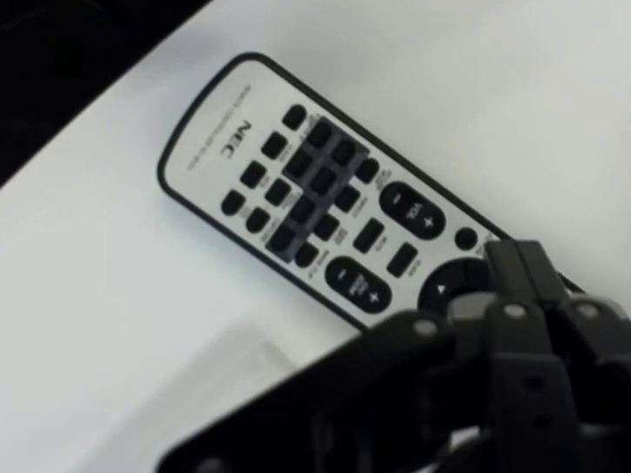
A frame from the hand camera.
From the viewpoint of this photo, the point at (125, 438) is 22.3 cm away.
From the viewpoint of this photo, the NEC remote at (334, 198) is 19.1 cm away.
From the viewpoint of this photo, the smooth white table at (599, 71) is 20.3 cm away.
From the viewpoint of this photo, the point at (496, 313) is 12.4 cm away.
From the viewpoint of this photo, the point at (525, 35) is 20.3 cm away.
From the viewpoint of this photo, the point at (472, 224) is 18.9 cm away.
